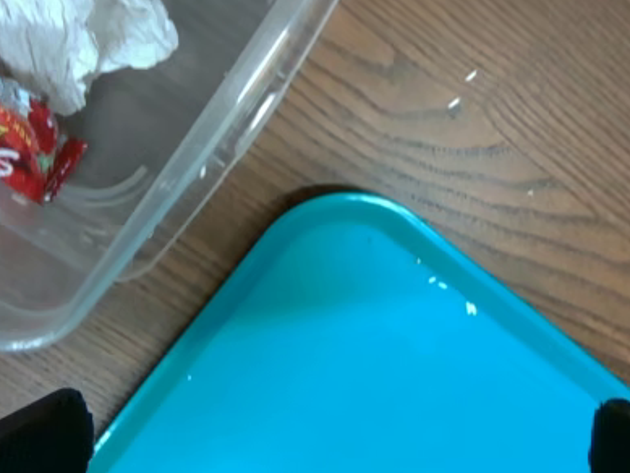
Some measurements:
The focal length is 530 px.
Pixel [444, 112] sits 244 millimeters from the camera.
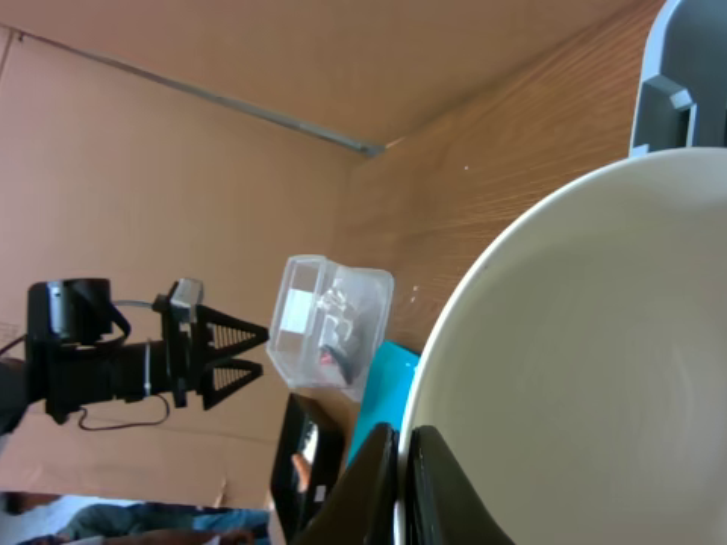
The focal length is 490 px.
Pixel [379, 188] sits 800 millimeters from the camera.
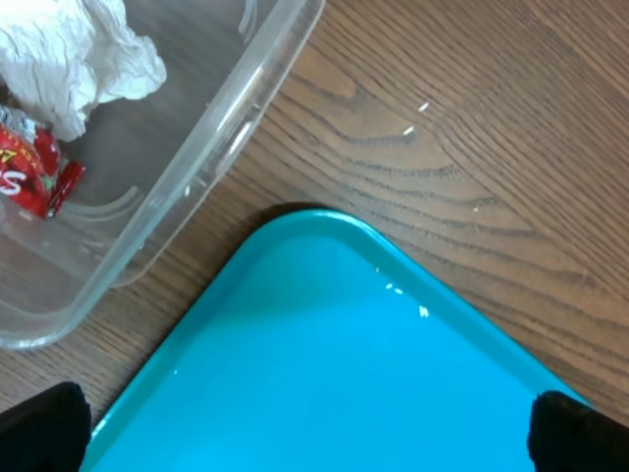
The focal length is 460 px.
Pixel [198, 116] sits 229 millimeters from the camera.
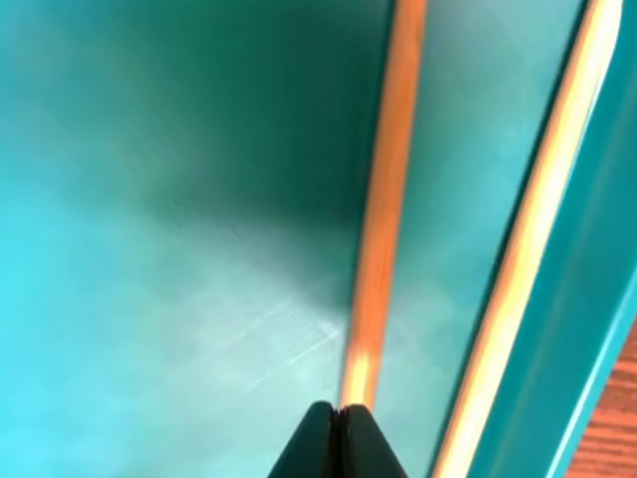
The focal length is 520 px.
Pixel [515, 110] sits 100 millimeters from the camera.
